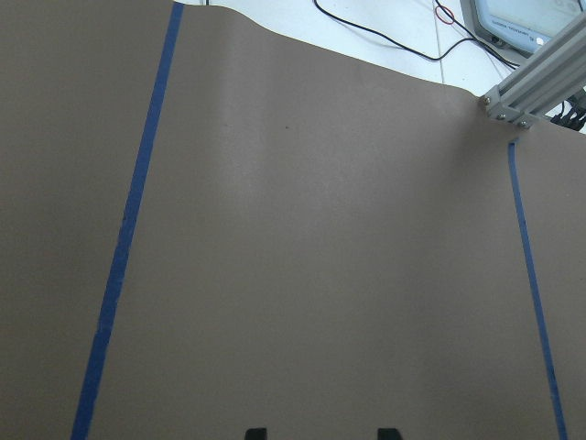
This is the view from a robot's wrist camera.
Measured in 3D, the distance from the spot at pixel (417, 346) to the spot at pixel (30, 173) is 34 centimetres.
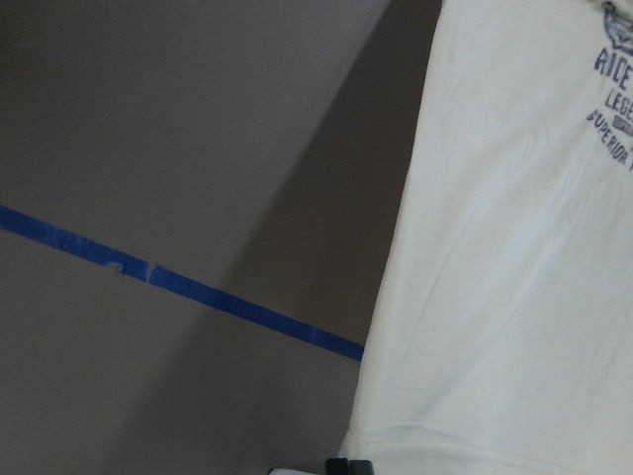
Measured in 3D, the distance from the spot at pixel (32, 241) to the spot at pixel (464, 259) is 22 centimetres.
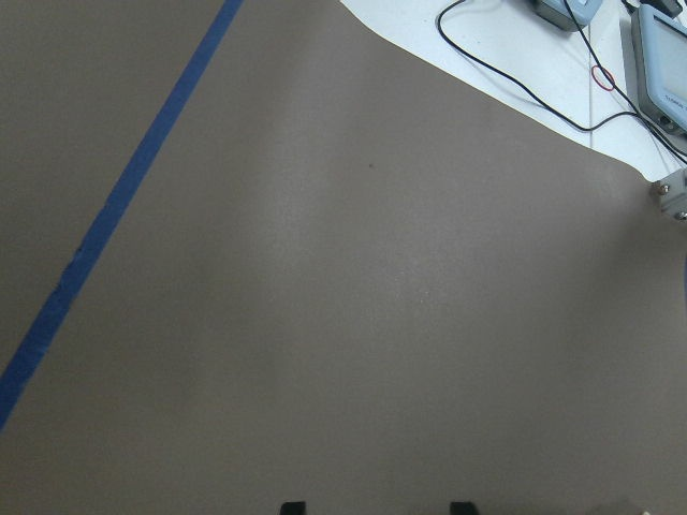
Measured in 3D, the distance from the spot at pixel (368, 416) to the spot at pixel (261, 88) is 20 centimetres.
